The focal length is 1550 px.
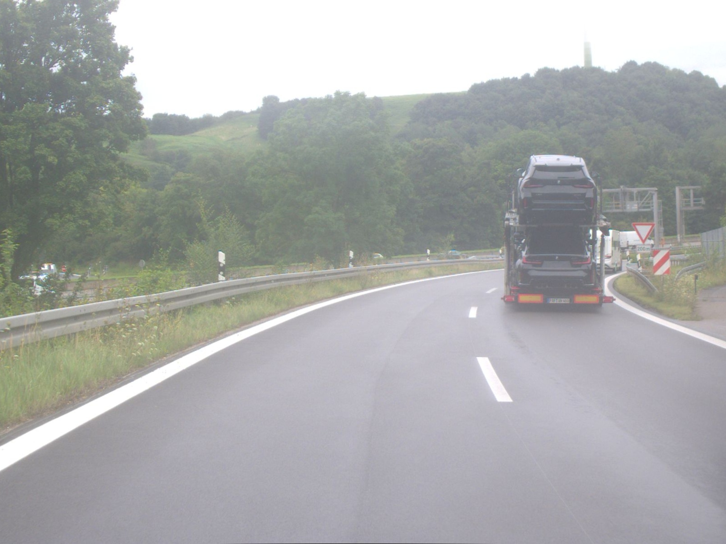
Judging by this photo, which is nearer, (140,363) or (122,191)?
(140,363)

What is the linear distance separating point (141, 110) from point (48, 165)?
3.08m

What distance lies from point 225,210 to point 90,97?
19.2ft

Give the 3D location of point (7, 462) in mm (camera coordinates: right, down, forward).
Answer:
(-2436, 1301, 10651)

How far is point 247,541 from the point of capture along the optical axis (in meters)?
7.90

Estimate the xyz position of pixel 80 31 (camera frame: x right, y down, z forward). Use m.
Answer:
(-6.57, -5.55, 36.04)

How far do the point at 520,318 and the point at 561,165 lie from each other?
358 centimetres

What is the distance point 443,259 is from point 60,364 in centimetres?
6305

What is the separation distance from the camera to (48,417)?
13391mm

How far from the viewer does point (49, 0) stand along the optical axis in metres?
37.3

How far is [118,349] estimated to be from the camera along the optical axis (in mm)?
17562

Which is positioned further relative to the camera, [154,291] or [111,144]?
[111,144]

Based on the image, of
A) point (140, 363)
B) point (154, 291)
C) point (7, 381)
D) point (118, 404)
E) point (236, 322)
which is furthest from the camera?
point (236, 322)

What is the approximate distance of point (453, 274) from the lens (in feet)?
253

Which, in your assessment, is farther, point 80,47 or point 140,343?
point 80,47

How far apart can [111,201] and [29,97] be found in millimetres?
3336

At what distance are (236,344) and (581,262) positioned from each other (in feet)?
45.9

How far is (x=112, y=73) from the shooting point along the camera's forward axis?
123 feet

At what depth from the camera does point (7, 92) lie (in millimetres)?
38202

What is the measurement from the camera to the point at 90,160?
3596 cm

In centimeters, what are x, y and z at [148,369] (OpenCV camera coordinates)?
(-255, 116, 1849)

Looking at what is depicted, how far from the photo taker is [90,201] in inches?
1414

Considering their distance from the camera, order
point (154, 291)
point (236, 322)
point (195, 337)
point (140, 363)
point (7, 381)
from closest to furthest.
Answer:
point (7, 381), point (140, 363), point (195, 337), point (154, 291), point (236, 322)
